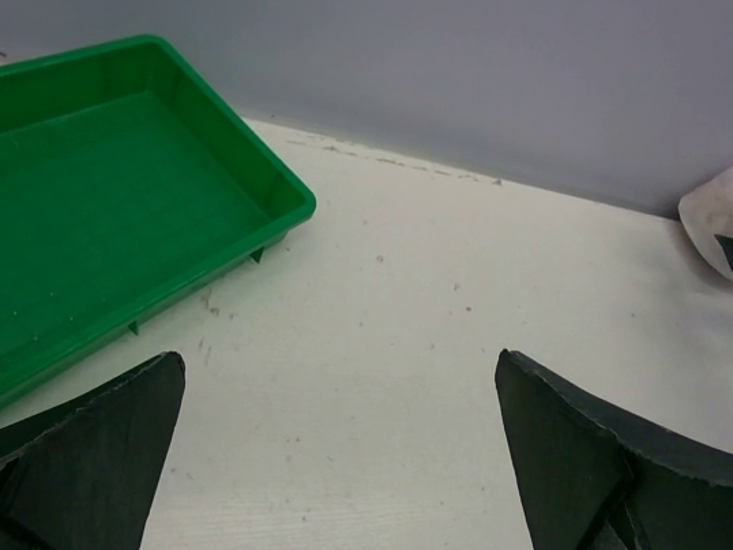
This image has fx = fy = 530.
the green tray at 55,214 depth (from camera): 17.7 inches
pixel 620,375 distance from lens: 23.4 inches
the green tray at 55,214 → pixel 620,375 length: 23.4 inches
farther from lens, pixel 589,477 or pixel 455,179: Pixel 455,179
farthest of pixel 345,86 and pixel 235,527: Pixel 345,86
pixel 154,467 depth: 5.0 inches
pixel 235,527 → pixel 345,86 length: 18.3 inches
